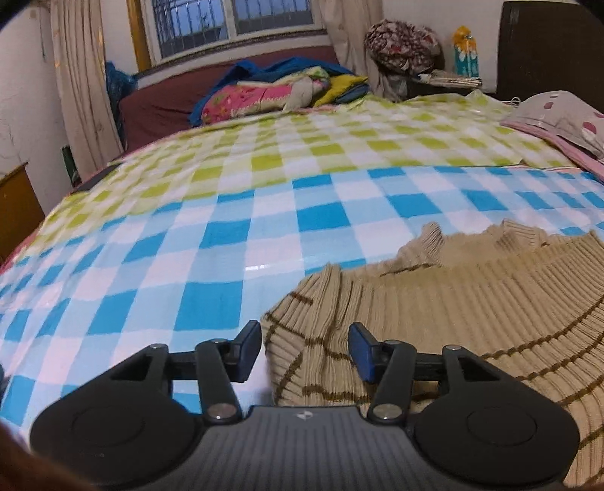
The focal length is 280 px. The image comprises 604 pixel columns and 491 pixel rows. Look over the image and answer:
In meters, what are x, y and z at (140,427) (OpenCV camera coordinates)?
(-0.037, 0.037, 0.047)

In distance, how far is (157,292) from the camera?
24.1cm

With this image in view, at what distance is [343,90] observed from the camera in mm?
1345

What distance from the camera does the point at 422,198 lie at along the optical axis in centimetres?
32.2

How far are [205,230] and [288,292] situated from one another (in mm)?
152

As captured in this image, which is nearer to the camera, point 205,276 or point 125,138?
point 205,276

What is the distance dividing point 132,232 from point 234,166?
225mm

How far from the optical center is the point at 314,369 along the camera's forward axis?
15.1 centimetres

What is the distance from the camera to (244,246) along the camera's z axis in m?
0.285

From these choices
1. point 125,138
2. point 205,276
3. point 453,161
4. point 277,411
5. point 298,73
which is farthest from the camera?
point 125,138

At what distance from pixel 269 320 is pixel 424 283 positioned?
11.8 centimetres

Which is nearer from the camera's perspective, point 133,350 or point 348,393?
point 348,393

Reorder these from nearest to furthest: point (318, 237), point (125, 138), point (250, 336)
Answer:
point (250, 336) < point (318, 237) < point (125, 138)

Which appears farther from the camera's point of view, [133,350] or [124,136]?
[124,136]

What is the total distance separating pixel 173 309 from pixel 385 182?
30.3 cm

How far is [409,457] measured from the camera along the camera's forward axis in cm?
4.4

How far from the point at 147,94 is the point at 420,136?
1883mm

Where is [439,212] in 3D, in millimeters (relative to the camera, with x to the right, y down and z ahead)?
(154, -58, 294)

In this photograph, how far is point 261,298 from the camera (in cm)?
22.4

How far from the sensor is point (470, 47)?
42.25 inches

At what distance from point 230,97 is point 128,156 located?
0.741m

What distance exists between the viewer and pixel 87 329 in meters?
0.209

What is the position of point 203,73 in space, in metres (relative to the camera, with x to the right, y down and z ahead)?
(-0.659, -1.230, 1.438)
